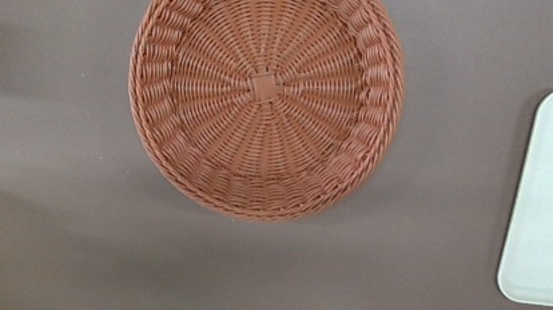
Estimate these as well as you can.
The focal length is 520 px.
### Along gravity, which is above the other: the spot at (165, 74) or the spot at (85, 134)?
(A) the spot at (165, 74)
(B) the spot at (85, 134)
(A)

